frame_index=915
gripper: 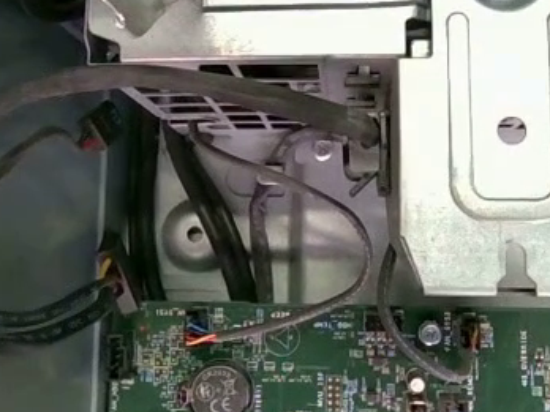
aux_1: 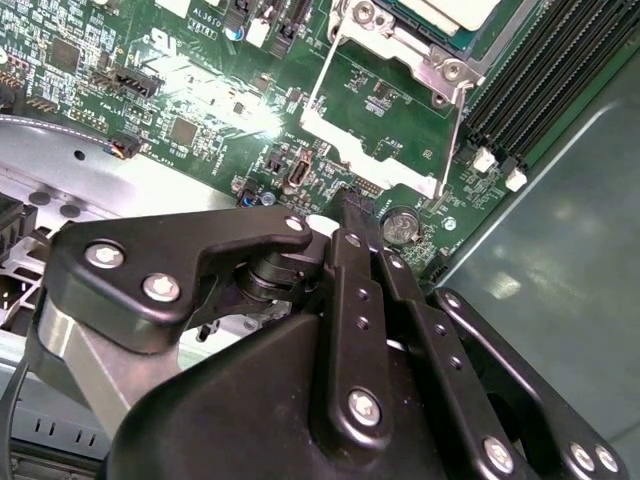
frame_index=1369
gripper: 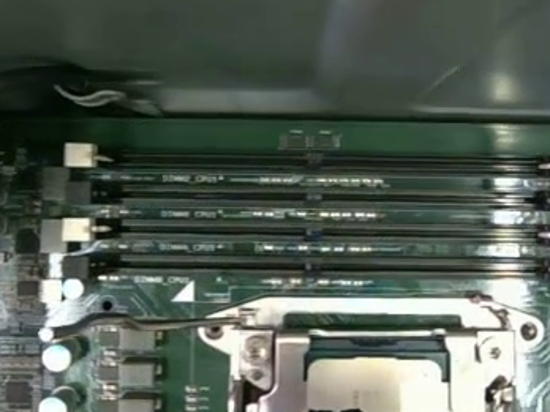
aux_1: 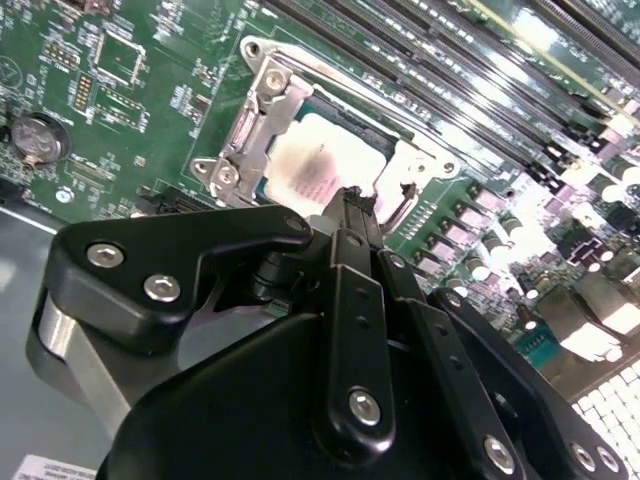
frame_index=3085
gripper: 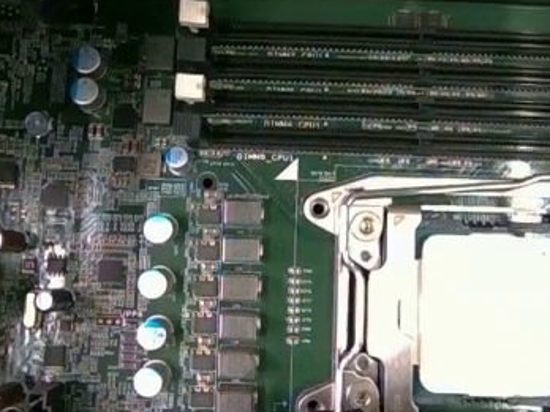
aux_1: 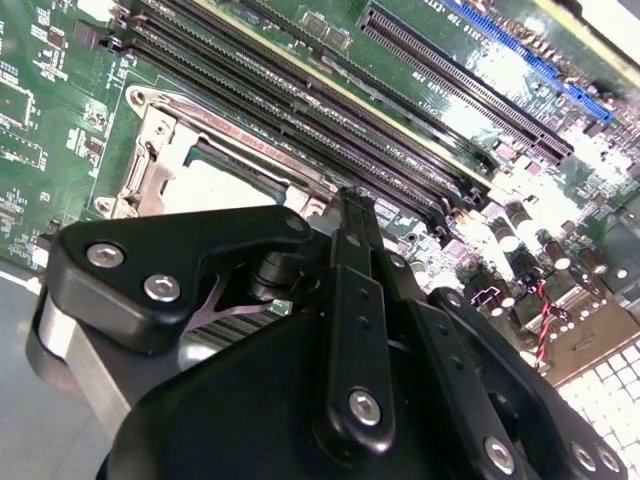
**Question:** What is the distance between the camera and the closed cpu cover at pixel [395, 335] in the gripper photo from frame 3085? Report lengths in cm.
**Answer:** about 17.1 centimetres

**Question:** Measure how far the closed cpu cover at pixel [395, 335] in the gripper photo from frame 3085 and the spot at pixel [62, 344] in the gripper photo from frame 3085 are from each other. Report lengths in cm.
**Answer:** about 9.3 centimetres

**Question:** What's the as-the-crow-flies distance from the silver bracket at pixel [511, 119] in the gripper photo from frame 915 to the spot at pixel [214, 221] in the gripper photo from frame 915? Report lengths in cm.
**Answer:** about 12.4 centimetres

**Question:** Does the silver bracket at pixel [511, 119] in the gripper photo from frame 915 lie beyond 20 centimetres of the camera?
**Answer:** no

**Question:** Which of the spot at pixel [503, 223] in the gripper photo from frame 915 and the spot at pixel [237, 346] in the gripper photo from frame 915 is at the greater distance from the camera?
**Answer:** the spot at pixel [237, 346] in the gripper photo from frame 915

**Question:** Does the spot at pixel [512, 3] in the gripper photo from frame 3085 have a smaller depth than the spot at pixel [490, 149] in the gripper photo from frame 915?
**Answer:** no

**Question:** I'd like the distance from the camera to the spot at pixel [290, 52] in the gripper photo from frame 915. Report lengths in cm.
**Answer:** about 14.3 centimetres

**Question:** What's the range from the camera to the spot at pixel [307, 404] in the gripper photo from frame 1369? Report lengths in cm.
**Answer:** about 18.0 centimetres

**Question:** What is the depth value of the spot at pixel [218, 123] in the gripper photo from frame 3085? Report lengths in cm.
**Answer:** about 18.0 centimetres

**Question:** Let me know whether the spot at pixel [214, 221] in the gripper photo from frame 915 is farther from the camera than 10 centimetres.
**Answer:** yes

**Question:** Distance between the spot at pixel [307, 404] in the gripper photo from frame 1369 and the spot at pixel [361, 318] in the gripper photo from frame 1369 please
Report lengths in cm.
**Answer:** about 2.9 centimetres

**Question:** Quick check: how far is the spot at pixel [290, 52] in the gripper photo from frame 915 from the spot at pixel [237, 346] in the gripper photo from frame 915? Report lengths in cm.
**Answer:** about 11.3 centimetres

